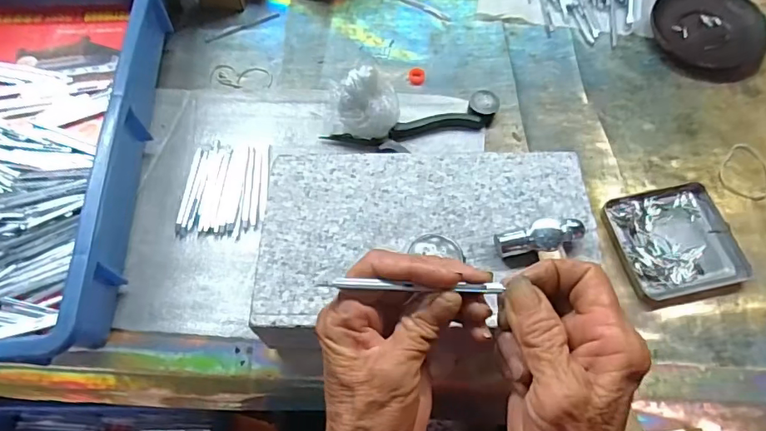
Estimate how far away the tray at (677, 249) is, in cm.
42.8
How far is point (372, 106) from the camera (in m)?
0.44
